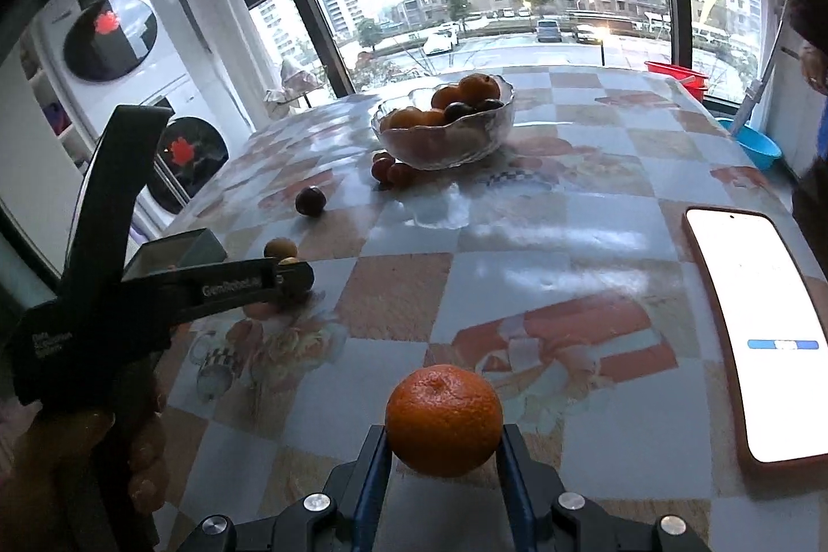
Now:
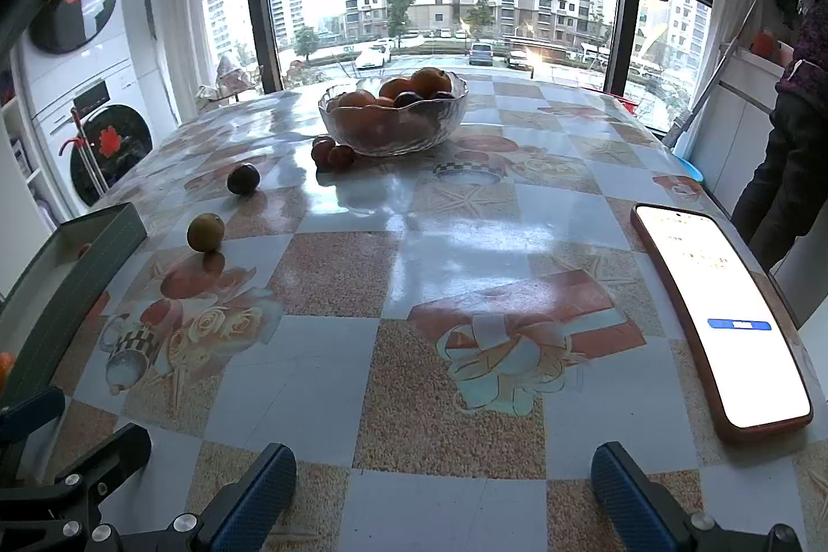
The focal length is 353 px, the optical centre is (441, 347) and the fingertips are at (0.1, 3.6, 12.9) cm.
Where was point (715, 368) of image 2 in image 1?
[744, 394]
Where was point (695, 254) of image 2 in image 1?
[745, 262]
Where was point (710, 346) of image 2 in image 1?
[743, 369]
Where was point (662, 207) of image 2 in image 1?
[714, 209]
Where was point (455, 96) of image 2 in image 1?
[502, 103]
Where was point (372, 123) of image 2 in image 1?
[422, 140]
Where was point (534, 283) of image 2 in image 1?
[573, 304]
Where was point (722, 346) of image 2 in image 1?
[758, 370]
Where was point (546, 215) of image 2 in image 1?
[593, 226]
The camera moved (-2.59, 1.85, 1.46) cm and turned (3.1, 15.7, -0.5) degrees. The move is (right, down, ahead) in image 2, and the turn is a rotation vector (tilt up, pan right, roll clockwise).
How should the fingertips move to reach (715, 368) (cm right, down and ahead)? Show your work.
In image 1: (744, 394)
Lens distortion: too large to triangulate
Depth ≈ 12.1 cm
Right of the camera ≈ 12.1 cm
Down from the camera ≈ 0.9 cm
Offset = (right, down, depth) − fingertips = (12.1, 0.9, 12.1) − (0.1, 3.6, 12.9) = (12.0, -2.7, -0.8) cm
Between the fingers? no
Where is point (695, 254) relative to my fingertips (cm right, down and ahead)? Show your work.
In image 1: (745, 262)
Lens distortion: too large to triangulate
Depth ≈ 16.3 cm
Right of the camera ≈ 15.0 cm
Down from the camera ≈ -5.5 cm
Offset = (right, down, depth) − fingertips = (15.0, -5.5, 16.3) − (0.1, 3.6, 12.9) = (14.9, -9.1, 3.4) cm
Between the fingers? no
